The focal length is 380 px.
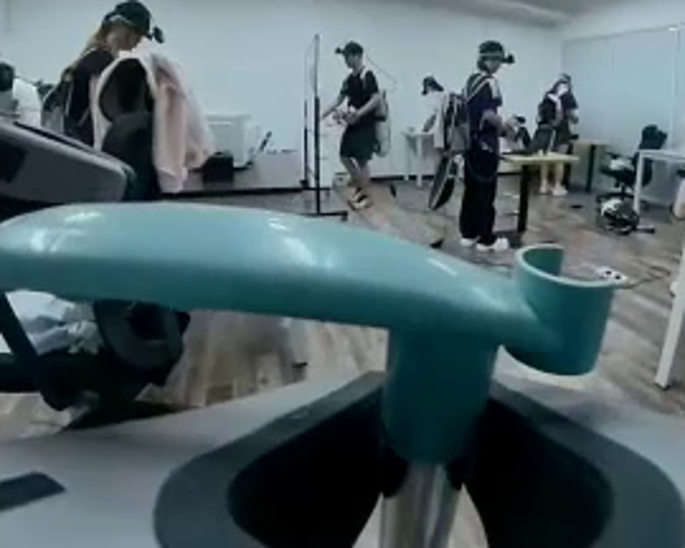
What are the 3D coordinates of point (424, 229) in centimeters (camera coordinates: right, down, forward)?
(72.0, -38.1, 333.1)

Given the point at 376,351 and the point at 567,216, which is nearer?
the point at 376,351

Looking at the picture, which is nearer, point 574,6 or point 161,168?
point 161,168

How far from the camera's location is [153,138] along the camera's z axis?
876 millimetres

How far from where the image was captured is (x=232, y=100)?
447.0cm

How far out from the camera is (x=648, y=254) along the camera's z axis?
239.0 cm

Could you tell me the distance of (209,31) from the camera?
411.6 centimetres

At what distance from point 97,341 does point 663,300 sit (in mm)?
2591

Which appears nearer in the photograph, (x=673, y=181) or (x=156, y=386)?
(x=156, y=386)

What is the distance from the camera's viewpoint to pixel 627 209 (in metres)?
2.974

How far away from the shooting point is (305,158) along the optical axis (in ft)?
15.387

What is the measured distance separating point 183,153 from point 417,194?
402.0 cm

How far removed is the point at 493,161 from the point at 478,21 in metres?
3.598

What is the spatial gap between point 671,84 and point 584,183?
193.0 centimetres

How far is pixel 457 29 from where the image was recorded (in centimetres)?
449.4

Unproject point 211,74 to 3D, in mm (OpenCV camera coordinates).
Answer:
(-1701, -2334, 4316)

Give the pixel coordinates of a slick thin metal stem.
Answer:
[407,493]

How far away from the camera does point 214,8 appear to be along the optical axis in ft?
13.167
